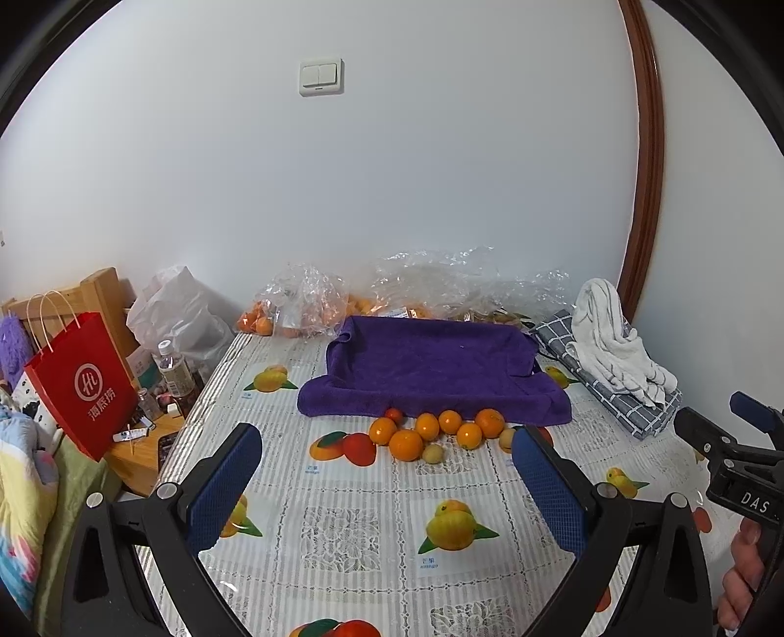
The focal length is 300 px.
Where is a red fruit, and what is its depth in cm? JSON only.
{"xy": [357, 445], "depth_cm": 35.8}
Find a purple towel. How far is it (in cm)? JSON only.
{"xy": [415, 366], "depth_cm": 49.2}
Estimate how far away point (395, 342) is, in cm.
54.6
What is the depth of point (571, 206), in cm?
55.6
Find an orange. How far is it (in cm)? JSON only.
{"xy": [406, 445], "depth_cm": 33.4}
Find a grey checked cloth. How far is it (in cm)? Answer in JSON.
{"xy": [638, 423], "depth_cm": 33.6}
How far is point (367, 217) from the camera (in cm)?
58.5
